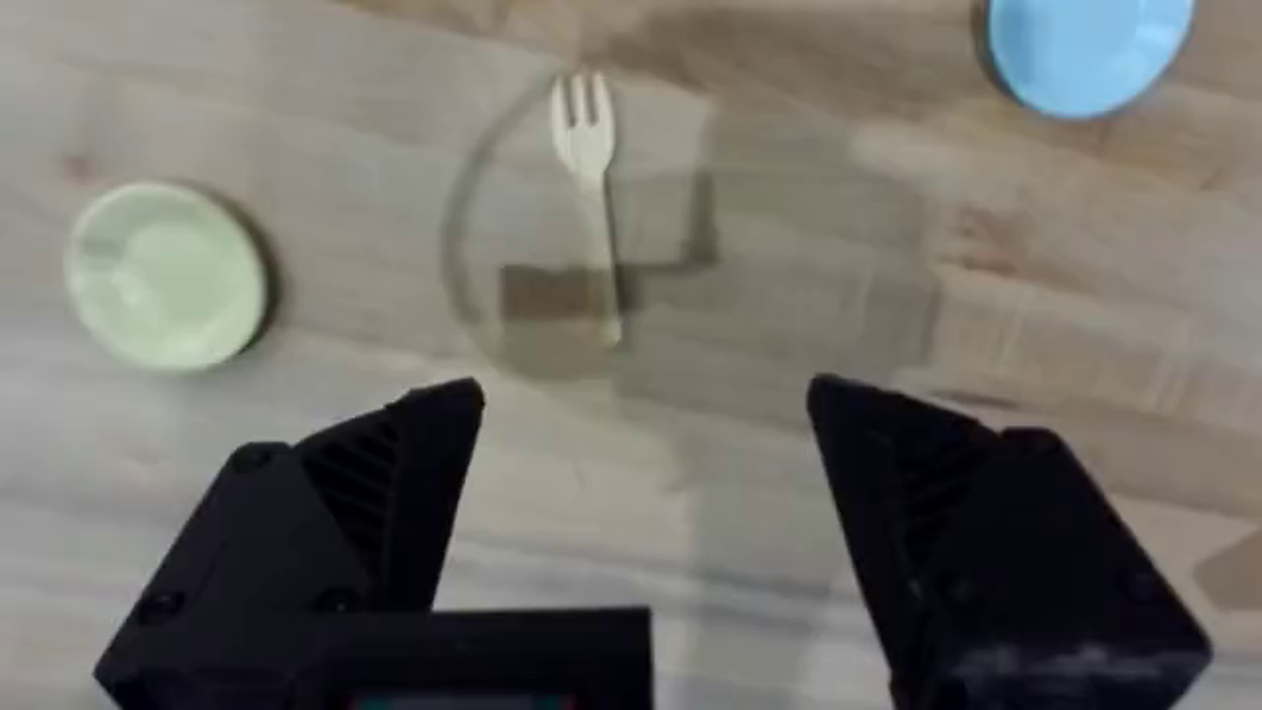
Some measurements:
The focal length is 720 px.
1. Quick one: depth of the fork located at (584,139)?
The depth of the fork located at (584,139) is 11.7 inches.
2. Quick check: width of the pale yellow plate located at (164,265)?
Width-wise, the pale yellow plate located at (164,265) comes in at 3.2 inches.
